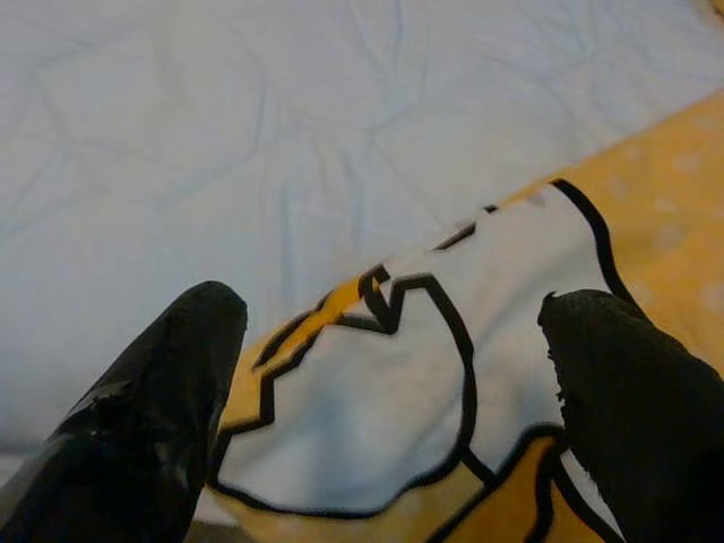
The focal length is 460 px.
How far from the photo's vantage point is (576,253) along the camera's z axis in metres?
0.170

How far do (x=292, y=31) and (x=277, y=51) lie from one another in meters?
0.018

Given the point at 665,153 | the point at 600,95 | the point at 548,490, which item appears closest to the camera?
the point at 548,490

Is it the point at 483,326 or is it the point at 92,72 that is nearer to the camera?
the point at 483,326

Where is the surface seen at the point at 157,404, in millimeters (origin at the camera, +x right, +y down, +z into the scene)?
(-28, 19, 64)

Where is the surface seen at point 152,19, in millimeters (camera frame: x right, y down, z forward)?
(-116, -138, 255)

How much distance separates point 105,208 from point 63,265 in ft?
0.098

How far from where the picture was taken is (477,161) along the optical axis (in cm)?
21.3

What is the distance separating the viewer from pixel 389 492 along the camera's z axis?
0.161m

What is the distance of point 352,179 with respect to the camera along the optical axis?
0.209 metres

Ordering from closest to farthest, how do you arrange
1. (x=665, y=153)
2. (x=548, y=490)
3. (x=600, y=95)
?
(x=548, y=490) → (x=665, y=153) → (x=600, y=95)

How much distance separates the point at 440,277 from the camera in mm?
173

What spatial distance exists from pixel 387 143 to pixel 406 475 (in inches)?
5.72

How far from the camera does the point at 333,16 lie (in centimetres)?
26.0

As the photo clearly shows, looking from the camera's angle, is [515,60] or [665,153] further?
[515,60]

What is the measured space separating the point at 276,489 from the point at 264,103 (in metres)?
0.176

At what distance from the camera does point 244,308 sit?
10.4 cm

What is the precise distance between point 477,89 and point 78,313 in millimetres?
215

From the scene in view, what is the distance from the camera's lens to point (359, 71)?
240mm

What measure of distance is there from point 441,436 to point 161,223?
14.6 centimetres

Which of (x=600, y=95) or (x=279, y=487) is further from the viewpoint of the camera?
(x=600, y=95)

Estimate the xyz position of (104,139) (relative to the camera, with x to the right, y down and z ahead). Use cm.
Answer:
(-12.2, -6.1, 21.9)

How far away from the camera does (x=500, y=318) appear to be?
165mm
